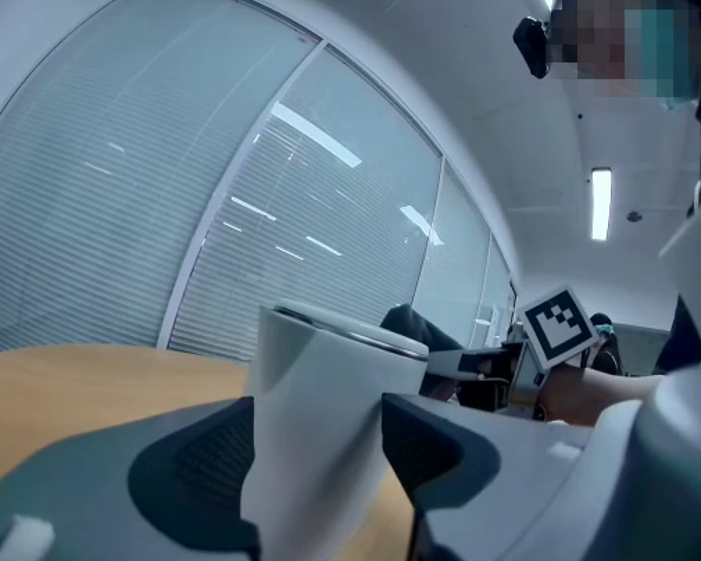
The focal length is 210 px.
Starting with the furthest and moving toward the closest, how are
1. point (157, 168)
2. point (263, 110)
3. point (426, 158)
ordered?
point (426, 158) > point (263, 110) > point (157, 168)

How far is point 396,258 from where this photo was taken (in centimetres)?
111.9

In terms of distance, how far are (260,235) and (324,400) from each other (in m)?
0.710

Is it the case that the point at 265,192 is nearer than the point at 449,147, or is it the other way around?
the point at 265,192

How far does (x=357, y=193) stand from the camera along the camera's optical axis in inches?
37.44

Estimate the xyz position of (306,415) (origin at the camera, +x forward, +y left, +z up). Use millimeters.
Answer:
(83, 19, -62)

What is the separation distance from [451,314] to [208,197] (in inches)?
65.81

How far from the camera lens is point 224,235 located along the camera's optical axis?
613 millimetres

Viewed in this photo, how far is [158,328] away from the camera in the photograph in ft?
1.574

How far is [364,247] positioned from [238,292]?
0.587 metres

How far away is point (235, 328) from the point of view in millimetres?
636

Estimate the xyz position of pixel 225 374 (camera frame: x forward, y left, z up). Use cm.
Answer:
(51.7, 36.7, -27.6)

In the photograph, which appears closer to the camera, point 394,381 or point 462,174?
point 394,381

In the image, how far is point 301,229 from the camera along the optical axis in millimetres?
786

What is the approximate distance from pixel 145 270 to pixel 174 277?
95mm

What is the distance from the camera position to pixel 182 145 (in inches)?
19.81

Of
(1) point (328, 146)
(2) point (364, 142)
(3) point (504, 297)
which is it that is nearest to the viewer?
(1) point (328, 146)

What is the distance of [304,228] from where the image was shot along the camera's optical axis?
795 mm

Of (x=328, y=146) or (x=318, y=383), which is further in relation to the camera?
(x=328, y=146)

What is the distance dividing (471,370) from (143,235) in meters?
0.820

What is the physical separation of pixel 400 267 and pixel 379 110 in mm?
923

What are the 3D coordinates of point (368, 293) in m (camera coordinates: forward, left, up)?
(1.003, -0.087, -0.063)

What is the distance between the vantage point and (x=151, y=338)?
46.5 cm
